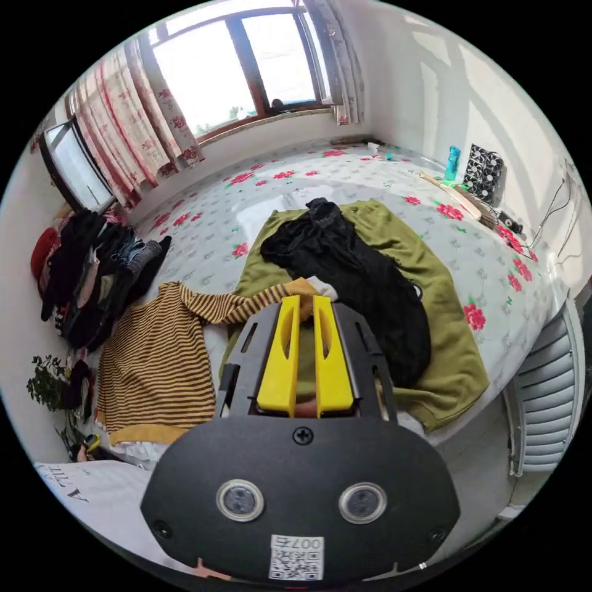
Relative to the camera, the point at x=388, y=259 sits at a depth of 45 centimetres.
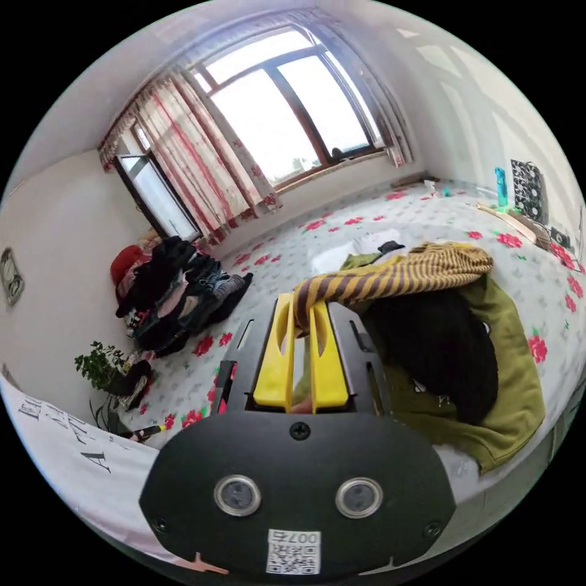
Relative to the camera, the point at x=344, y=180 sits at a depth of 163 centimetres.
